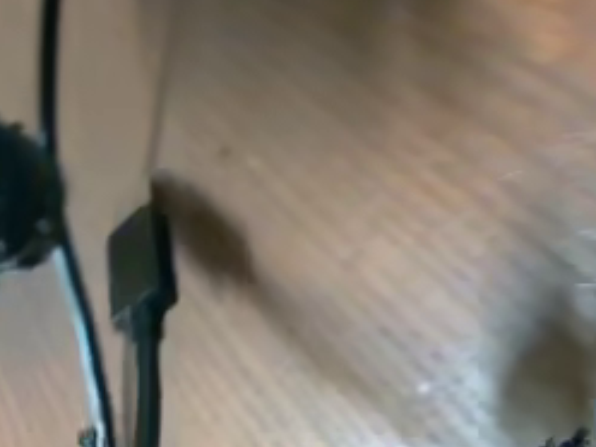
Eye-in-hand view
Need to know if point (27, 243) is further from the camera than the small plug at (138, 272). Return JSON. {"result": false}
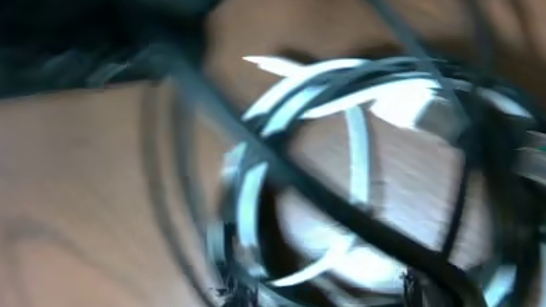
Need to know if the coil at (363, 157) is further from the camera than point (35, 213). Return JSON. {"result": false}
